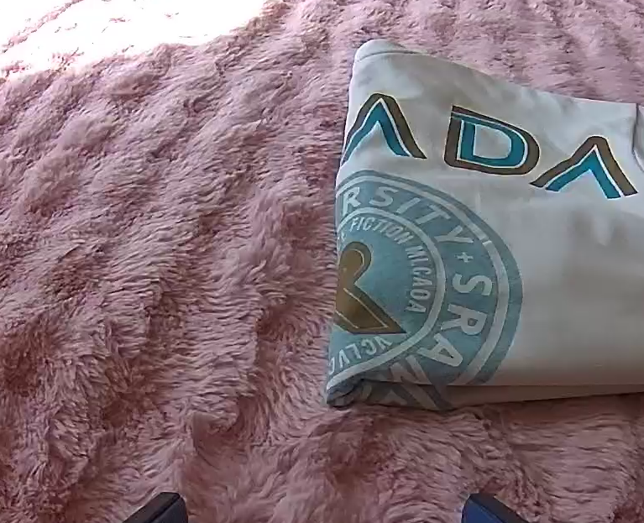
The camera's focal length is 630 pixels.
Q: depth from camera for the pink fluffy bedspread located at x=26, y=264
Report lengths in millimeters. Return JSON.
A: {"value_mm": 413}
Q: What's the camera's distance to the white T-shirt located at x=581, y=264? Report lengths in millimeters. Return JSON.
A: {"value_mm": 332}
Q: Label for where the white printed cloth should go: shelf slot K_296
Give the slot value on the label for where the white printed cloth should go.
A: Shelf slot K_296
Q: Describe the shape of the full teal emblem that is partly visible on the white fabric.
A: The emblem is round, with ringed bands of lettering.
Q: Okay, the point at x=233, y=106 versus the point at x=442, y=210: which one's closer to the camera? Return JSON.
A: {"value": "point at x=442, y=210"}
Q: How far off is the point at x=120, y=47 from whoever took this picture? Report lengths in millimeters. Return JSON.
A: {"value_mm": 664}
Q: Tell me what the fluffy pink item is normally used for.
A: It is normally used as a soft, warm covering, such as on a bed.
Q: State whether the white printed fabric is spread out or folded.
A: The white printed fabric is folded.
